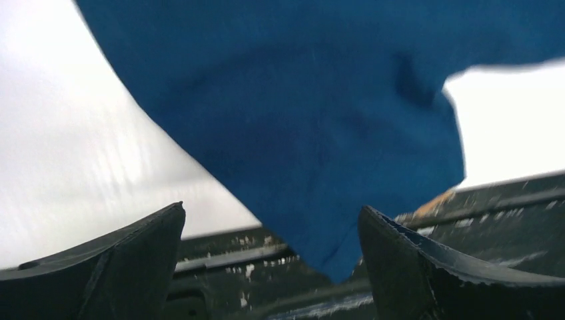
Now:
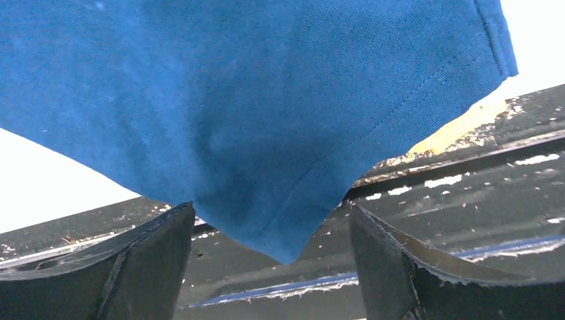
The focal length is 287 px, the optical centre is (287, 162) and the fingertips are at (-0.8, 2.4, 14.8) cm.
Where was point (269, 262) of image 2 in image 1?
[319, 284]
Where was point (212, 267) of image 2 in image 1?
[273, 290]
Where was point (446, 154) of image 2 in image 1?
[425, 215]
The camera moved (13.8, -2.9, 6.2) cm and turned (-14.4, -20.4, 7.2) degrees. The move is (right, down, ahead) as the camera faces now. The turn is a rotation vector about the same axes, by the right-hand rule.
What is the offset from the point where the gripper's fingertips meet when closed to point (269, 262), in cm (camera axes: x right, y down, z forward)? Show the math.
Same point in image 1: (319, 284)
Lens distortion: small
With the camera's turn undone = (319, 284) rotated by (14.4, 20.4, -7.2) degrees = (437, 202)
Shift in x = 437 - 269 = 168 px
Pixels from centre = 437 - 287 = 150 px
Depth = (focal length * move right - pixels from centre * move ahead) / shift = (287 * 13.8 - 150 * 6.2) / 168 = (3960.6 - 930) / 168 = 3030.6 / 168 = 18.0 cm
Right of the camera = (x - centre x) * depth / focal length = (269 - 287) * 18.0 / 287 = -1.1 cm
Down from the camera = (y - centre y) * depth / focal length = (262 - 162) * 18.0 / 287 = 6.3 cm
From the fingertips = (right, down, depth) - fingertips = (-1.1, 6.3, 18.0) - (-0.8, 2.4, 14.8) = (-0.3, 3.9, 3.2) cm
Between the fingers? no
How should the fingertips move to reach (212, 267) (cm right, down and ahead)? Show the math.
Same point in image 1: (273, 290)
Lens distortion: small
With the camera's turn undone = (273, 290) rotated by (14.4, 20.4, -7.2) degrees = (387, 209)
Shift in x = 387 - 212 = 175 px
Pixels from centre = 387 - 287 = 100 px
Depth = (focal length * move right - pixels from centre * move ahead) / shift = (287 * 13.8 - 100 * 6.2) / 175 = (3960.6 - 620) / 175 = 3340.6 / 175 = 19.1 cm
Right of the camera = (x - centre x) * depth / focal length = (212 - 287) * 19.1 / 287 = -5.0 cm
Down from the camera = (y - centre y) * depth / focal length = (267 - 162) * 19.1 / 287 = 7.0 cm
From the fingertips = (right, down, depth) - fingertips = (-5.0, 7.0, 19.1) - (-0.8, 2.4, 14.8) = (-4.2, 4.6, 4.3) cm
Between the fingers? no
